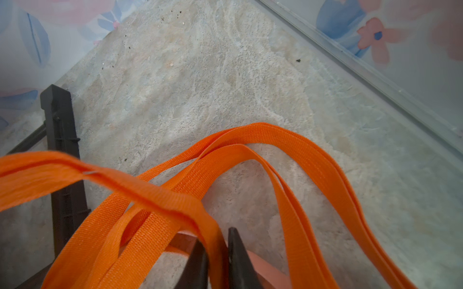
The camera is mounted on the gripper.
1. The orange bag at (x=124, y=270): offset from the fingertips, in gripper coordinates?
Left: 0.074m, down: 0.048m, forward: 0.007m.
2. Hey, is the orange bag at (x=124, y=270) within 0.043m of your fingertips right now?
Nope.
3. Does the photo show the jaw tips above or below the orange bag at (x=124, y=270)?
Above.
